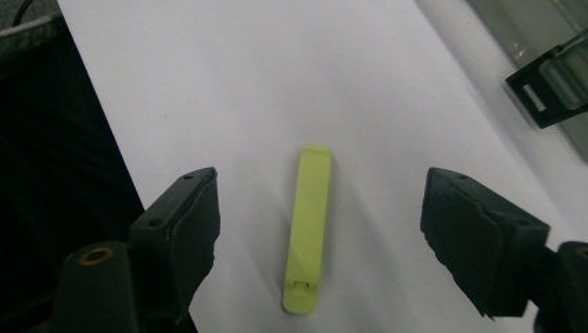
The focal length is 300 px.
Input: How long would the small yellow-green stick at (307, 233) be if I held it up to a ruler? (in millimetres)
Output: Approx. 68 mm.
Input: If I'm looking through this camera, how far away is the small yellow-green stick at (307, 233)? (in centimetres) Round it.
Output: Approx. 12 cm.
